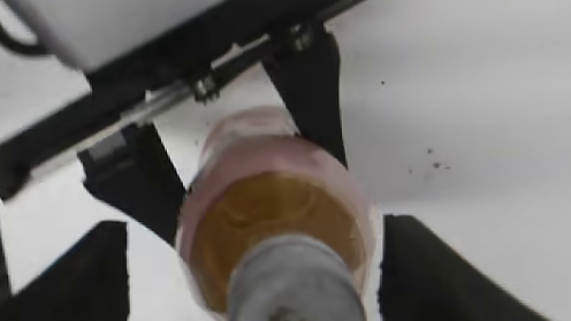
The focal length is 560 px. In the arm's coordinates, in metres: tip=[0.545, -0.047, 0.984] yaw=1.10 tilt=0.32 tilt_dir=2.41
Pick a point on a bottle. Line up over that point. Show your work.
Bottle: pixel (278, 205)
Going straight down, the gripper lands at: (258, 261)
Offset right in the image ≈ 0.007 m
Offset up in the image ≈ 0.006 m
Image right, in the arm's axes = (cos(yaw), sin(yaw)) = (cos(1.10), sin(1.10)) = (0.454, 0.891)
Image up, in the arm's axes = (-sin(yaw), cos(yaw)) = (-0.891, 0.454)
Move = offset right * image right + offset up * image up = 0.007 * (0.454, 0.891) + 0.006 * (-0.891, 0.454) = (-0.002, 0.009) m
New position = tip + move = (0.545, -0.047) + (-0.002, 0.009) = (0.543, -0.038) m
Distance to move = sqrt((-0.002)^2 + 0.009^2) = 0.009 m
Already lined up (within 0.02 m)? 0.009 < 0.02, so yes
